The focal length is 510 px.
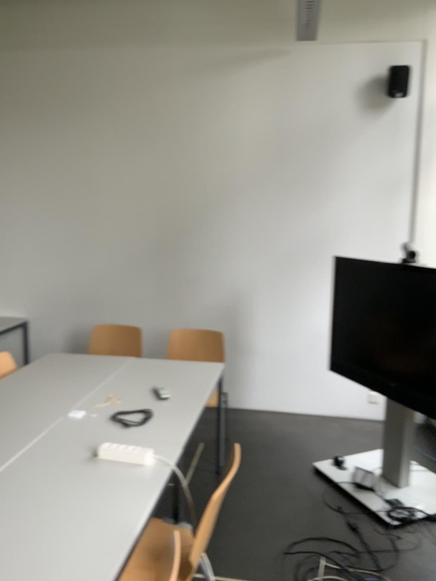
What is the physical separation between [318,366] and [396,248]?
117cm

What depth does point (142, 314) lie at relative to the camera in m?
4.52

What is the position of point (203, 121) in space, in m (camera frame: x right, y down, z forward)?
(-0.12, -1.39, 4.22)

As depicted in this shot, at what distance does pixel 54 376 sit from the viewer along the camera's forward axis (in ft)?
9.61

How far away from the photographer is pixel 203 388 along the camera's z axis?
9.20 feet

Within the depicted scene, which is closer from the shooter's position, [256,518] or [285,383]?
[256,518]

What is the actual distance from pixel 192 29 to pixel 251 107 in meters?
0.79

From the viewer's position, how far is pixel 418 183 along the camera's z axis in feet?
13.1

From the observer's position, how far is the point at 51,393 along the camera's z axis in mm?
2655

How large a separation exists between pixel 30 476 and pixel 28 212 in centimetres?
324

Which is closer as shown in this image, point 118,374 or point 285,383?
point 118,374

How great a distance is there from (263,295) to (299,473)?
1.53 meters

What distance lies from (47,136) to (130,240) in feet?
3.83

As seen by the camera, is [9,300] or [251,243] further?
[9,300]

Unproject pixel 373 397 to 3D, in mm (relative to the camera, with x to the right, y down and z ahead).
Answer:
(1296, 898, 4300)

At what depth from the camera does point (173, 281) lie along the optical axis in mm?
4442

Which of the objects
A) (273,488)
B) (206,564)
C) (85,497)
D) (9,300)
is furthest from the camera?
(9,300)

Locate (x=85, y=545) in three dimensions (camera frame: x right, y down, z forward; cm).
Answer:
(-37, 72, 144)

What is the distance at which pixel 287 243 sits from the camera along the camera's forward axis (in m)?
4.25

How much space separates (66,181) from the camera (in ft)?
14.7

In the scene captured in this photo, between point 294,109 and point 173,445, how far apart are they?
3.01 meters

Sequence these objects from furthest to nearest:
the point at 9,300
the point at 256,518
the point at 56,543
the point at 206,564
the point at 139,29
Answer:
the point at 9,300
the point at 139,29
the point at 256,518
the point at 206,564
the point at 56,543

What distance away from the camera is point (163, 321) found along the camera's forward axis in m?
4.49
